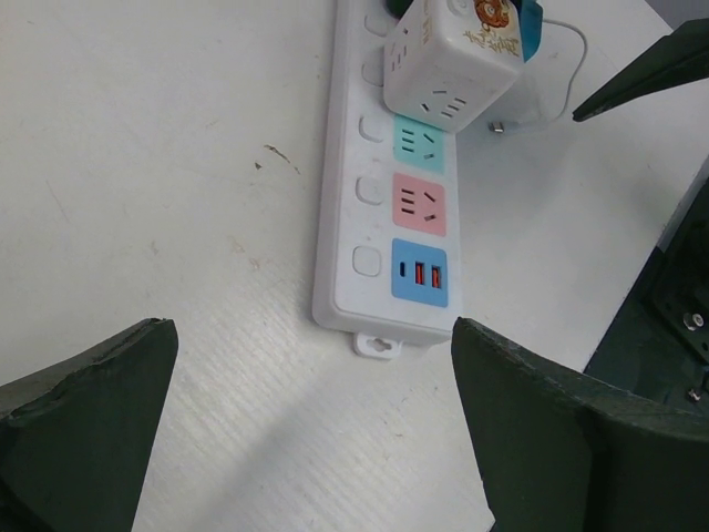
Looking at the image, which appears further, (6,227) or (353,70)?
(353,70)

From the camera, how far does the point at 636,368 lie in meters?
0.36

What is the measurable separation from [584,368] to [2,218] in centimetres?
35.7

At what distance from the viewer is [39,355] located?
7.75 inches

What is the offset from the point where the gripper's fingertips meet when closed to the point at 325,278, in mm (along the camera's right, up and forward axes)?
(-2, 13, 97)

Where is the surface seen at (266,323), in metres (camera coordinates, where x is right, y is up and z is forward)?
(-0.047, -0.030, 0.249)

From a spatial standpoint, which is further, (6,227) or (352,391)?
(352,391)

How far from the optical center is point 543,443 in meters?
0.09

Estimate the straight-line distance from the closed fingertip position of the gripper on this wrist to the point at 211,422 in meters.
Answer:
0.10

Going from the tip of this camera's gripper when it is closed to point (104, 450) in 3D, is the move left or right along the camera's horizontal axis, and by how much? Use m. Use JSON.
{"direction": "left", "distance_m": 0.040}

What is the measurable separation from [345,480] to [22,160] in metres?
0.22

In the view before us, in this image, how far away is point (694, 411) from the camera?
364 mm

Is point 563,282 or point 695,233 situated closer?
point 563,282

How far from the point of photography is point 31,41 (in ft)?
0.81

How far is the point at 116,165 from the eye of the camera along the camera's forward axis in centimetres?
24.2

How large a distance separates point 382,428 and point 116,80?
0.794ft

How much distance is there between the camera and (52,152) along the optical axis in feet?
0.75

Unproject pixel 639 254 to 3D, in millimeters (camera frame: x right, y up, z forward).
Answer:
(233, 9, 412)

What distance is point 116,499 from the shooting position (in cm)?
10.5

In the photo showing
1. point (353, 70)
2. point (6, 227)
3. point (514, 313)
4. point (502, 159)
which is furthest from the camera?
point (502, 159)

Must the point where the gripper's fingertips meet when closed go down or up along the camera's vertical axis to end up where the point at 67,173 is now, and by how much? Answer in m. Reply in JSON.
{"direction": "up", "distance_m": 0.066}

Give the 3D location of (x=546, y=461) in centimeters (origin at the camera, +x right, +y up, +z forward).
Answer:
(3.5, -3.6, 9.0)

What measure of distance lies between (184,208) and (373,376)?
13.7cm

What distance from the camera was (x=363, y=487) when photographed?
0.24 metres

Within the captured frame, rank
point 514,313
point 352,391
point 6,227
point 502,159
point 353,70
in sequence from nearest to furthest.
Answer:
point 6,227
point 352,391
point 353,70
point 514,313
point 502,159

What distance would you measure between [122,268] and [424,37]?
19.2 centimetres

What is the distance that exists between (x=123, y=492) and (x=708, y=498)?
0.366 ft
